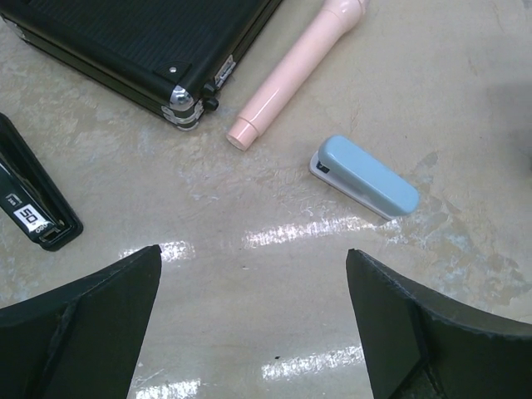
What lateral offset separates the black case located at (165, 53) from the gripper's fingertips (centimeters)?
Approximately 8.3 centimeters to the left.
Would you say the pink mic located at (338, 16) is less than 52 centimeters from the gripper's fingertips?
Yes.
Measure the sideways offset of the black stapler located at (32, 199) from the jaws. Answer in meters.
Something like 0.186 meters to the left.
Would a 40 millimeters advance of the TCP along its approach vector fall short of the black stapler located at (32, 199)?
Yes.
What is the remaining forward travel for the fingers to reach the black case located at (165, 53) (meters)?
About 0.203 meters.
